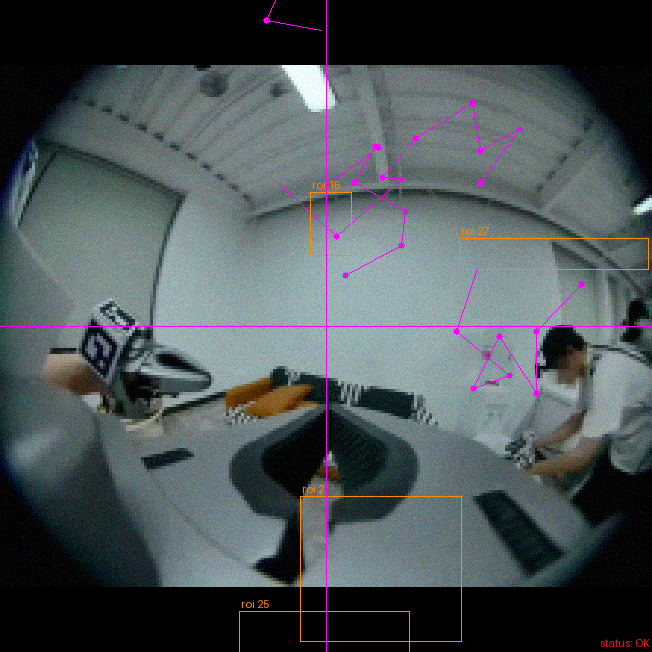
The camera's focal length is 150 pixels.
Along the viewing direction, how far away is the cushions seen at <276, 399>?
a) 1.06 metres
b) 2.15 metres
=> a)
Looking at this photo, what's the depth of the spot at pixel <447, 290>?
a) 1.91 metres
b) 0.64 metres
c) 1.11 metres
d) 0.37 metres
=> c)
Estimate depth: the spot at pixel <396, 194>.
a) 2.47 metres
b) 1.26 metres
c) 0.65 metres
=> b)
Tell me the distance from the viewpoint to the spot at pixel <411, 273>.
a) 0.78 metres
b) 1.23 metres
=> b)
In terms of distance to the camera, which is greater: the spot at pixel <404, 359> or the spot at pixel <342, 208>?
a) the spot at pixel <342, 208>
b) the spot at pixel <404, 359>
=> a)
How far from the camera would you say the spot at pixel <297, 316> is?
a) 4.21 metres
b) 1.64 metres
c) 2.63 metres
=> b)
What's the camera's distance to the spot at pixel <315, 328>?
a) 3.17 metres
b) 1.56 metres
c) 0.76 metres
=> b)
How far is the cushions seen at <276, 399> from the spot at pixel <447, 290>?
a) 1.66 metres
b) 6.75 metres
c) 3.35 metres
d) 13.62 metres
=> a)
